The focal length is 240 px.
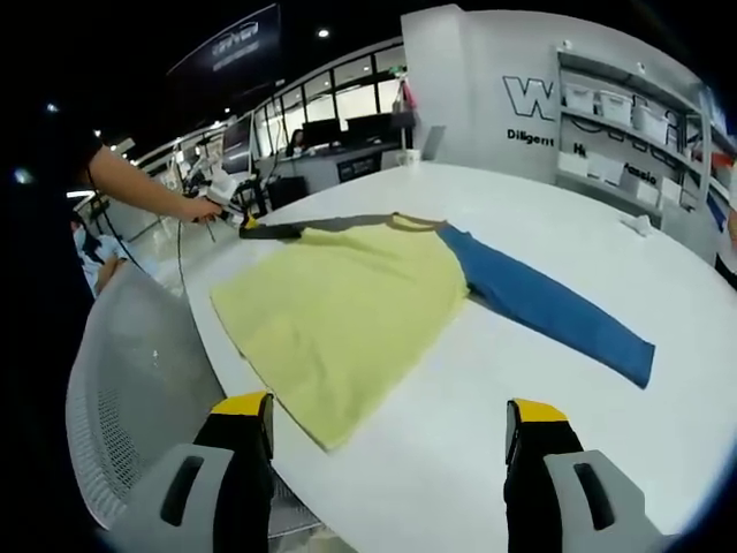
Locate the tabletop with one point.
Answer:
[622,426]

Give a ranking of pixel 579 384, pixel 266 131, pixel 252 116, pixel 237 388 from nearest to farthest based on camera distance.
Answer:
1. pixel 579 384
2. pixel 237 388
3. pixel 252 116
4. pixel 266 131

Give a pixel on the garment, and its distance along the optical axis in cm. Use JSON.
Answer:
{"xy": [346, 305], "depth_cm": 31.0}

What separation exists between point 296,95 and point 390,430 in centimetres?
610.0

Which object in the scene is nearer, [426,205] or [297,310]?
[297,310]

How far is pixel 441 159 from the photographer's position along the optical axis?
7.984ft

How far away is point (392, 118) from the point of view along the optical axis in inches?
88.88

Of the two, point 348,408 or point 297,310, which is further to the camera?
point 297,310

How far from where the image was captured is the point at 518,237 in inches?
16.53

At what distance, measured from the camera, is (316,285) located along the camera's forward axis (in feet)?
1.157

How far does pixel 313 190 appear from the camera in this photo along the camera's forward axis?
8.076 ft

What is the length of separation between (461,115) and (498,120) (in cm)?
40.4

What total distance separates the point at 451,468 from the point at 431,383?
0.086m

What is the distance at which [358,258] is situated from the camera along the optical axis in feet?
1.313

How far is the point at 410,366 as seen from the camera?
23.1cm

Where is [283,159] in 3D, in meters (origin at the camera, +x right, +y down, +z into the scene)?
(-1.221, -1.593, 2.550)

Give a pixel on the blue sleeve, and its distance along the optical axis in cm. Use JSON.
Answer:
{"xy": [553, 311], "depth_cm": 25.9}

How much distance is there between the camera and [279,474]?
0.486ft

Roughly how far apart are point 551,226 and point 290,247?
0.585 m

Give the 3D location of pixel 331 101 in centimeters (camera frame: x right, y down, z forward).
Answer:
(-97.8, -355.6, 359.3)
